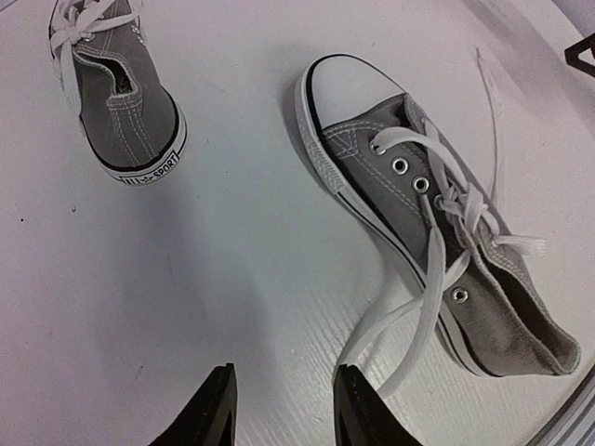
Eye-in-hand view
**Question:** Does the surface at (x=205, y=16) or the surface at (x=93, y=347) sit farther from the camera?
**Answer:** the surface at (x=205, y=16)

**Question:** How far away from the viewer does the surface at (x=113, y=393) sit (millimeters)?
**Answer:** 160 millimetres

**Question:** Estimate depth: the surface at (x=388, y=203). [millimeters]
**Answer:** 168 millimetres

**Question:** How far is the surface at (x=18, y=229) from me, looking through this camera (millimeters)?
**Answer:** 181 millimetres

